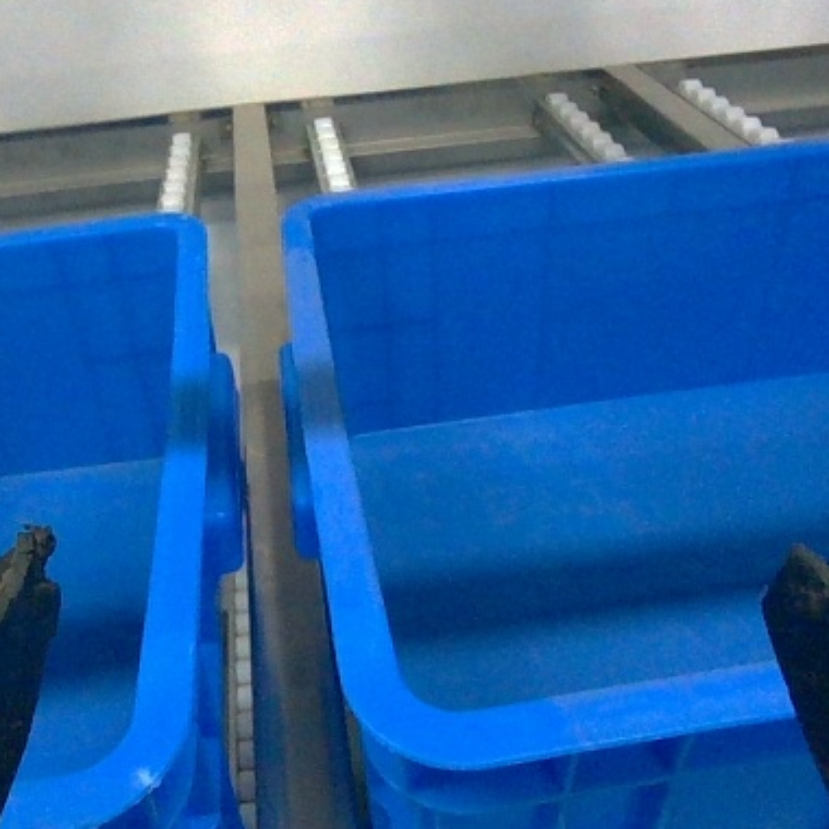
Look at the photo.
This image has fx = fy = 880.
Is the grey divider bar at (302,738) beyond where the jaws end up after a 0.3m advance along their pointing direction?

nope

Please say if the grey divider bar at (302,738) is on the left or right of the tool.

left

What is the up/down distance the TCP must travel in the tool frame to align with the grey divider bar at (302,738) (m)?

0.254 down

